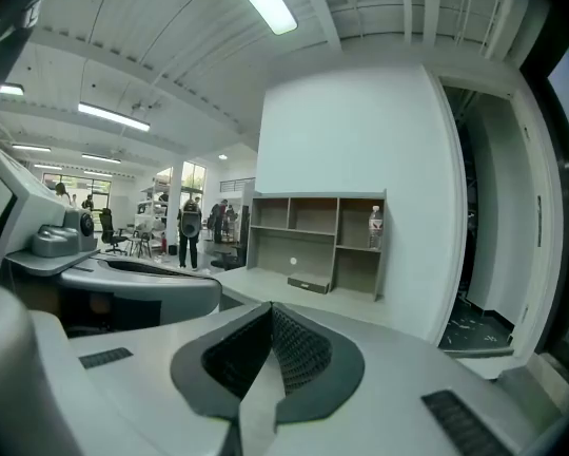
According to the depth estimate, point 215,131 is 269 centimetres from the camera.
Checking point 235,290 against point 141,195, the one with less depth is point 235,290.
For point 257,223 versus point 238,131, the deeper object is point 238,131.
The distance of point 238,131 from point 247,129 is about 19 centimetres.
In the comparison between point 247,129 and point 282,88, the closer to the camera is point 282,88.
